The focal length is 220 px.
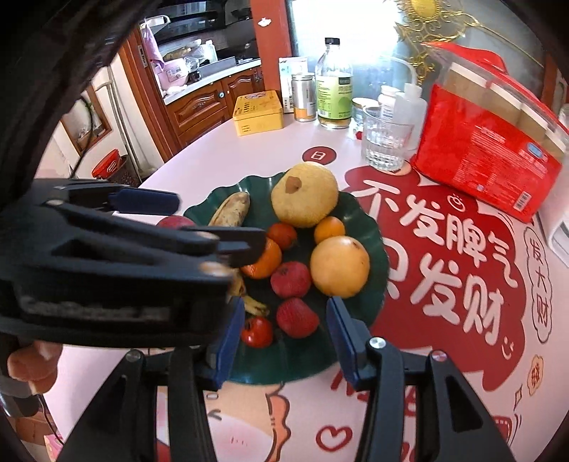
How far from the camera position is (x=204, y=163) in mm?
371

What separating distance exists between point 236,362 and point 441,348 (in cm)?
19.4

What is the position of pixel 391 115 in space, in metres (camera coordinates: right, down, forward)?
(0.202, -0.246, 0.324)

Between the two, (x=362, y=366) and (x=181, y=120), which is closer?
(x=362, y=366)

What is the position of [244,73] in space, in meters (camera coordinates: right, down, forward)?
(-0.300, -1.263, 1.209)

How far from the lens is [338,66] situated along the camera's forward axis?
0.296 meters

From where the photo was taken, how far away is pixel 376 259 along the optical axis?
19.4cm

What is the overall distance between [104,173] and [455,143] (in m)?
1.388

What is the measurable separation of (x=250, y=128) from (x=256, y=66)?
4.708 ft

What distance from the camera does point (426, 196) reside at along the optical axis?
267mm

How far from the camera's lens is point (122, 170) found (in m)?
0.903

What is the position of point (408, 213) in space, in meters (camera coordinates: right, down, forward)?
(0.162, -0.041, 0.253)

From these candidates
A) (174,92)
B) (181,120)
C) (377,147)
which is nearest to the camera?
(377,147)

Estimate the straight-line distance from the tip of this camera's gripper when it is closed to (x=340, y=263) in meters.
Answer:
0.060

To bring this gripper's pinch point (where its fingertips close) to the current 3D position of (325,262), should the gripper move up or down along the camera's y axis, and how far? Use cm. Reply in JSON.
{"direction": "up", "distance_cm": 2.2}

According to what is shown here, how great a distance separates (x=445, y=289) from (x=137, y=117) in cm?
144.2

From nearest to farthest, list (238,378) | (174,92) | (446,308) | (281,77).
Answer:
(238,378), (446,308), (281,77), (174,92)

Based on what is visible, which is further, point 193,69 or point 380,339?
point 193,69

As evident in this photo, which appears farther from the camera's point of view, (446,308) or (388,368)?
(446,308)

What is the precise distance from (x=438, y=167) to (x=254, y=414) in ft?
1.286

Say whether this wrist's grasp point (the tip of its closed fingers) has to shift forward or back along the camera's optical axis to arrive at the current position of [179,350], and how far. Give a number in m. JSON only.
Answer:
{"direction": "back", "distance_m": 0.060}

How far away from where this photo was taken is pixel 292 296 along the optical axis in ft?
0.588

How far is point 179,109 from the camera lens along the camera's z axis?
0.957 meters

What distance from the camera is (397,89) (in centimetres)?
30.5

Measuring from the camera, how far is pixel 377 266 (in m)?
0.190

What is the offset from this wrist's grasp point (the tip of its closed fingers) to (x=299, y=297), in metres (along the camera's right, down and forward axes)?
(0.011, 0.008, 0.053)

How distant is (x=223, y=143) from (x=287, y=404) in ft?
1.507
